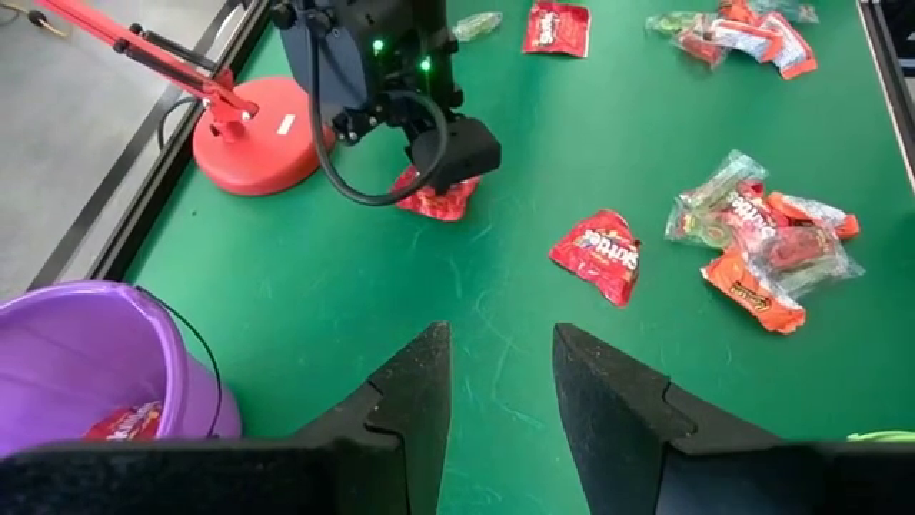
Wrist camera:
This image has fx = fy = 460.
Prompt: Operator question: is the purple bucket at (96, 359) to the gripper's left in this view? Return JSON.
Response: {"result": true}

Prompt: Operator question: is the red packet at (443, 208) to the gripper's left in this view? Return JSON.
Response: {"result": true}

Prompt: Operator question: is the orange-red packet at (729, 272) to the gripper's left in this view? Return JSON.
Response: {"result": false}

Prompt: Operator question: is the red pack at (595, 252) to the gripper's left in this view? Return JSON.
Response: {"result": false}

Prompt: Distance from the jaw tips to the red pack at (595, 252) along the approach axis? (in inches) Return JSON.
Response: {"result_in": 11.1}

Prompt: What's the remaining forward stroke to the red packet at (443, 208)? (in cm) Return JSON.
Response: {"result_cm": 31.3}

